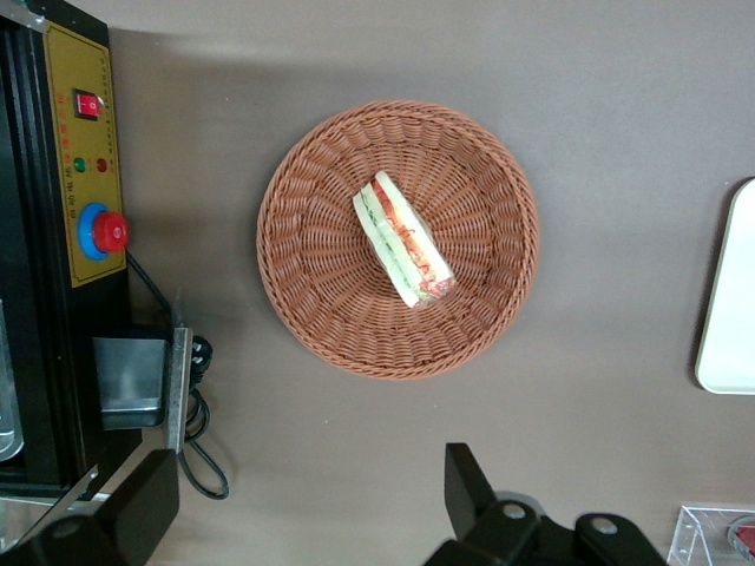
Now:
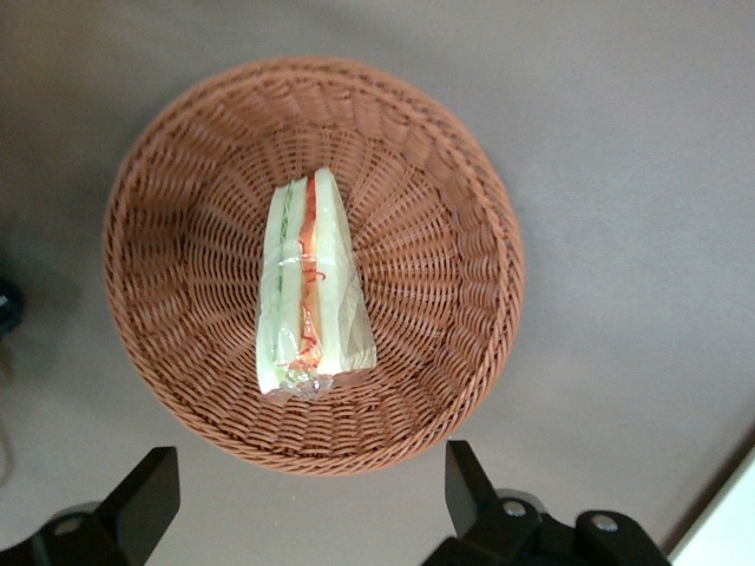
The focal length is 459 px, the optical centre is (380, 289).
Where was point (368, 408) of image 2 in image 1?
[463, 316]
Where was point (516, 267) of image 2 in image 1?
[521, 180]
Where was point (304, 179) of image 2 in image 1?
[368, 184]
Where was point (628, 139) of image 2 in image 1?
[556, 75]
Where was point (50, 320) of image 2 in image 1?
[229, 351]
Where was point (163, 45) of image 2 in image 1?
[243, 140]
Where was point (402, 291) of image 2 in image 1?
[456, 229]
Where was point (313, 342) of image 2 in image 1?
[427, 267]
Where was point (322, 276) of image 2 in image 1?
[412, 231]
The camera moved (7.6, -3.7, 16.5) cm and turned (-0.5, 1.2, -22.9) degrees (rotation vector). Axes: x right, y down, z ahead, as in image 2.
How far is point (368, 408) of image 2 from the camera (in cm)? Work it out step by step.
Match in image 1: (463, 316)
Lens distortion: small
Without the rotation = (463, 316) rotated by (0.5, -1.2, 22.9) degrees = (437, 340)
Shift in x = 437 - 368 = 69 px
Pixels from centre = 437 - 380 = 57 px
Depth = (focal length * move right - pixels from centre * move ahead) / shift = (459 * 7.6 - 57 * 16.5) / 69 = (3488.4 - 940.5) / 69 = 2547.9 / 69 = 36.9 cm
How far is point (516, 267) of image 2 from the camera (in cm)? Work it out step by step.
Match in image 1: (521, 180)
Lens distortion: small
Without the rotation = (521, 180) rotated by (0.5, -1.2, 22.9) degrees = (543, 238)
Shift in y = 238 - 267 = -29 px
Pixels from centre = 238 - 289 = -51 px
Depth = (focal length * move down - pixels from centre * move ahead) / shift = (459 * (-3.7) - (-51) * 16.5) / (-29) = (-1698.3 - (-841.5)) / (-29) = -856.8 / (-29) = 29.5 cm
